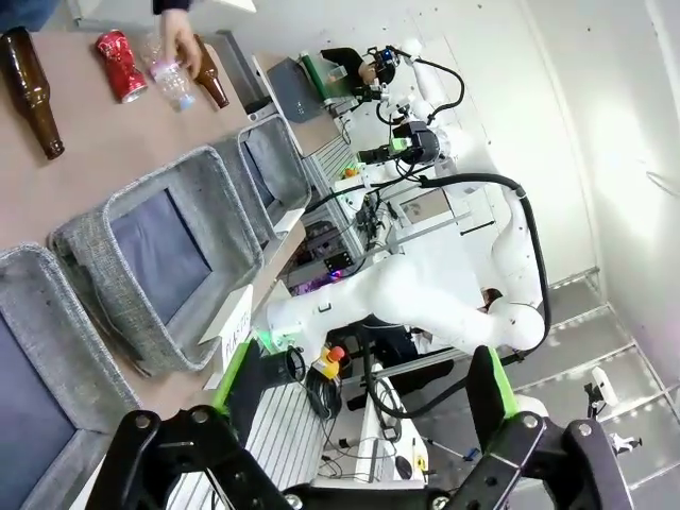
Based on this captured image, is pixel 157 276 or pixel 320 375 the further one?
pixel 320 375

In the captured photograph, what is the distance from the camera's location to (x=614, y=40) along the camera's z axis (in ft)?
5.325

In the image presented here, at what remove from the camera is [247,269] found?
2.091ft

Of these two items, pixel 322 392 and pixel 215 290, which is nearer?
pixel 215 290

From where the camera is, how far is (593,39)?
1.820 meters

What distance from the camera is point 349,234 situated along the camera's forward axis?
210.2cm

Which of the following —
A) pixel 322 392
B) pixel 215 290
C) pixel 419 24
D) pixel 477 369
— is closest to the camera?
pixel 477 369

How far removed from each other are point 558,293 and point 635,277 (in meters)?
0.956

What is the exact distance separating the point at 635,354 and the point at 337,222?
2.625m

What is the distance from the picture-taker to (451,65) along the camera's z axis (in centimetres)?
265.6

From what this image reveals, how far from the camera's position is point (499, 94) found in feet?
8.802

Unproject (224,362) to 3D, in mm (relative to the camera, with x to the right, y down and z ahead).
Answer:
(-155, 138, 492)

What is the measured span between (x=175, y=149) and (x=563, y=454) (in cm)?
71.5

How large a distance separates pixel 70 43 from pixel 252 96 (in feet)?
8.176

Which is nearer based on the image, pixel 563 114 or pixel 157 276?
pixel 157 276

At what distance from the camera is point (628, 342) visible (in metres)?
2.535

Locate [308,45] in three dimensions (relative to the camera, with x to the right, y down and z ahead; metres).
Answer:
(-0.250, -1.725, 2.752)

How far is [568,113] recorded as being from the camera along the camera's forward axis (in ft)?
8.552

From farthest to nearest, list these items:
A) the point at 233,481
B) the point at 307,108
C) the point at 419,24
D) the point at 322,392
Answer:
the point at 419,24 → the point at 307,108 → the point at 322,392 → the point at 233,481

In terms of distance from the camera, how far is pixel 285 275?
2259 mm

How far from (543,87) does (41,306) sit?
3.310m

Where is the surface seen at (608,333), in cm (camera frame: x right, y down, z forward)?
(231.0, 62.3, 271.7)

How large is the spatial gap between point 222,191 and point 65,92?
0.998ft
